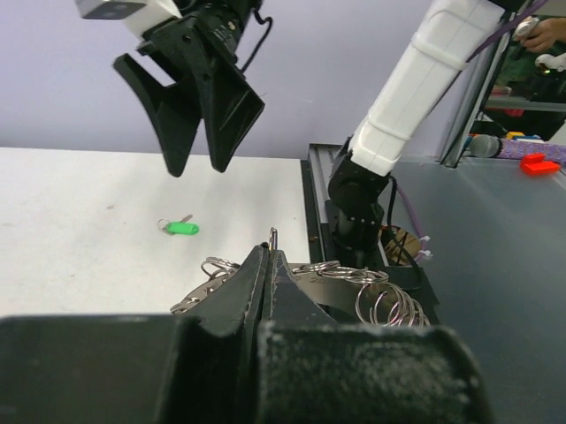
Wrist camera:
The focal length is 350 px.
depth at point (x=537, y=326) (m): 0.428
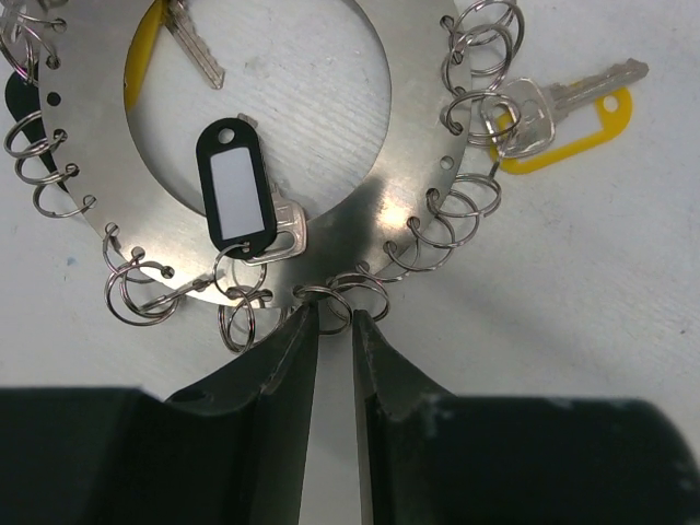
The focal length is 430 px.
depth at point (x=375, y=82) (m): 0.149
